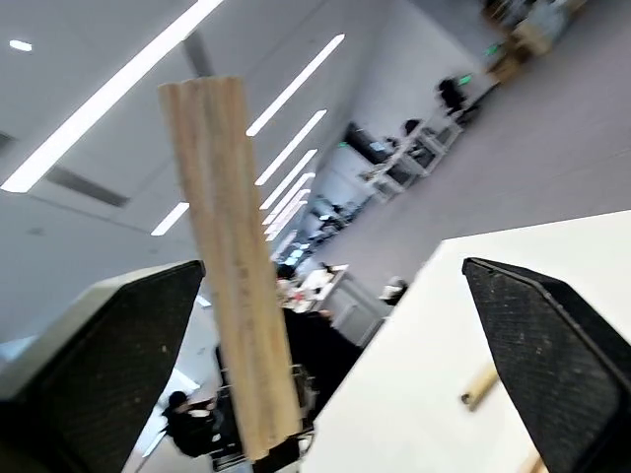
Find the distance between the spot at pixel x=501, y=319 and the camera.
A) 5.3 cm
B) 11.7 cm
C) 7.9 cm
C
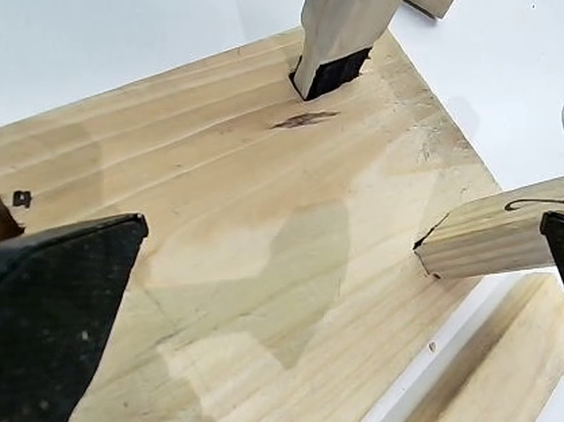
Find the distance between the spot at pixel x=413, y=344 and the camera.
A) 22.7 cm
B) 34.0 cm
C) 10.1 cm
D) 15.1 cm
D
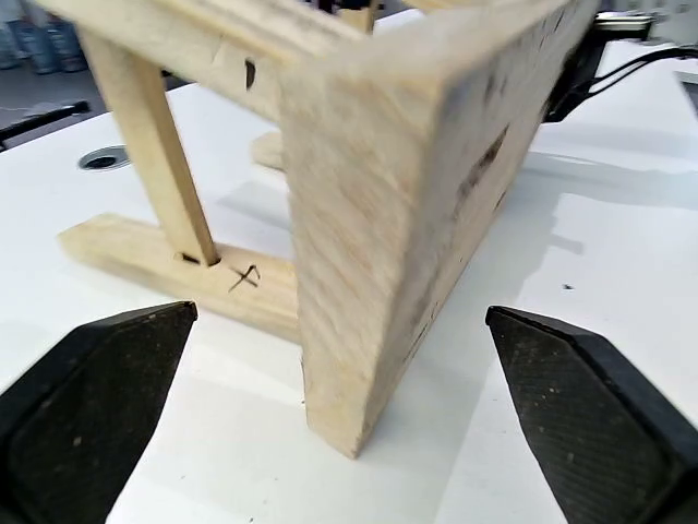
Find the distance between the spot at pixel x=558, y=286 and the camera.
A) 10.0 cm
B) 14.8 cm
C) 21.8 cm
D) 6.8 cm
C
